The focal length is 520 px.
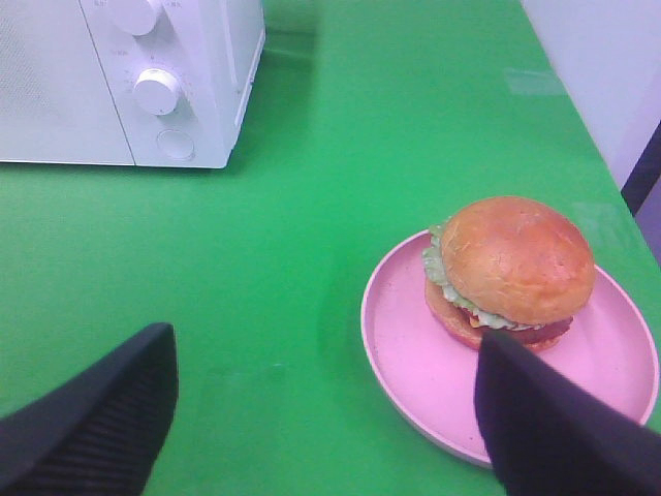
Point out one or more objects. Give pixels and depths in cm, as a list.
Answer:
- pale wall (609, 73): 58.1 cm
- pink plate (413, 358): 38.0 cm
- burger (510, 271): 33.9 cm

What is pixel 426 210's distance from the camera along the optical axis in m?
0.49

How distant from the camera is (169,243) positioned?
1.511 ft

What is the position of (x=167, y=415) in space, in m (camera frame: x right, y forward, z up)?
(-0.035, 0.112, -0.040)

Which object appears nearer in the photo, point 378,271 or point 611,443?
point 611,443

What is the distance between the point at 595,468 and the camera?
0.07m

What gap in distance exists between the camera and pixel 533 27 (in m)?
0.76

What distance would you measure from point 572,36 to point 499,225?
0.43 meters

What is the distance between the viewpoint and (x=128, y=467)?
0.301ft

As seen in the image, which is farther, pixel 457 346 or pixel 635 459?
pixel 457 346

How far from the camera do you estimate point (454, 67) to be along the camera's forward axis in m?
0.67

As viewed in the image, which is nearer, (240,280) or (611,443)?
(611,443)

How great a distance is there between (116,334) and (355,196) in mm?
244

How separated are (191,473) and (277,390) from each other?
0.07 m

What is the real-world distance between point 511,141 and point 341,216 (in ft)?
0.73

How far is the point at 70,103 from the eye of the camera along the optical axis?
463 mm

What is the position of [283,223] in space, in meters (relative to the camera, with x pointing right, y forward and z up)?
(-0.044, 0.479, 0.005)

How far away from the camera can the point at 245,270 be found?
0.44 metres
